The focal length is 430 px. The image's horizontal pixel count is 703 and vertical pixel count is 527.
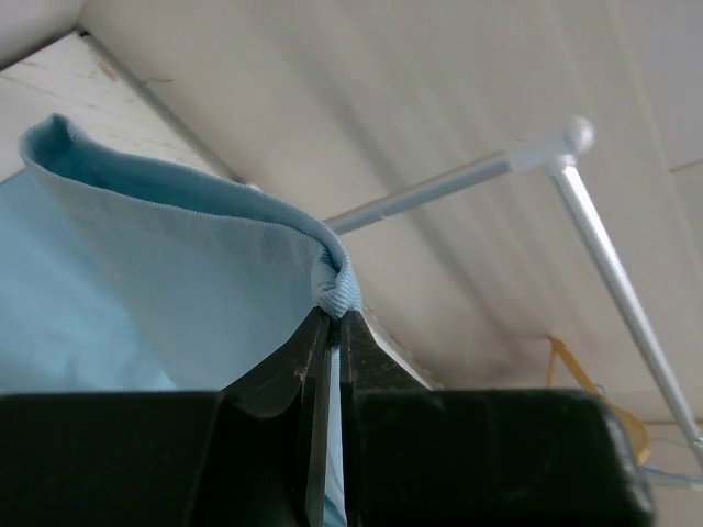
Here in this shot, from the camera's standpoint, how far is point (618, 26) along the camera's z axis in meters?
0.43

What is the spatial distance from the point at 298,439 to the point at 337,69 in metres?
0.55

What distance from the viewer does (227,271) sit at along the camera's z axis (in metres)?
0.21

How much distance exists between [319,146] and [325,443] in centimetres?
57.4

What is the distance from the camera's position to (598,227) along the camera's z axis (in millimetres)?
388

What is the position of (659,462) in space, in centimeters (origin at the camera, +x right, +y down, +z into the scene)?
(65.8, 41.7, 91.7)

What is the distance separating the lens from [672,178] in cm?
54.0

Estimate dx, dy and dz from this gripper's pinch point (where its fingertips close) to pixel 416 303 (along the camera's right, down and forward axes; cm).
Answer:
(13.1, 5.2, 71.4)

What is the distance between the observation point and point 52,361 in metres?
0.45

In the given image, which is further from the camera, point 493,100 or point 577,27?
point 493,100

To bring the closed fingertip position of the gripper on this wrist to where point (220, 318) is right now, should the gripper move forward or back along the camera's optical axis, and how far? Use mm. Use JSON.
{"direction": "forward", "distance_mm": 81}

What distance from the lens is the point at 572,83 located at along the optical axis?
487 millimetres

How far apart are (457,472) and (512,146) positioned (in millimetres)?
368

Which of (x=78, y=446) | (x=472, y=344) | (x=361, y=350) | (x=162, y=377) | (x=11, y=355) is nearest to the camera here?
(x=78, y=446)

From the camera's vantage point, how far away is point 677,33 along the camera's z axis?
428 mm

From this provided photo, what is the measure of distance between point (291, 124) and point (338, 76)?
0.357ft

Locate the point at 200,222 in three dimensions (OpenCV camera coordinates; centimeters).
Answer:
(-7.1, -2.2, 19.6)

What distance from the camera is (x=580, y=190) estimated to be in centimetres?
36.5

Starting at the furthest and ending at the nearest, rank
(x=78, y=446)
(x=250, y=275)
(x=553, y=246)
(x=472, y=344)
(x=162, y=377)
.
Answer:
1. (x=472, y=344)
2. (x=553, y=246)
3. (x=162, y=377)
4. (x=250, y=275)
5. (x=78, y=446)

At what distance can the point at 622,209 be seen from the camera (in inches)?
23.27

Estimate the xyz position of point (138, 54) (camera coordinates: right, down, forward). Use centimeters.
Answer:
(-30.2, -30.1, 59.4)

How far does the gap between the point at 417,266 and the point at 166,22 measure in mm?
529

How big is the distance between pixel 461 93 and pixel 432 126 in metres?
0.06

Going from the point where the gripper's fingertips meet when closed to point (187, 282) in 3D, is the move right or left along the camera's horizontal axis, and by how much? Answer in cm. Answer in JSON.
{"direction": "left", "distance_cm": 8.2}

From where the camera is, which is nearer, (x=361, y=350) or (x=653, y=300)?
(x=361, y=350)

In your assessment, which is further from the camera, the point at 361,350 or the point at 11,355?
the point at 11,355

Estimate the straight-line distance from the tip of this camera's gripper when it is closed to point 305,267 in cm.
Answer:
4.3
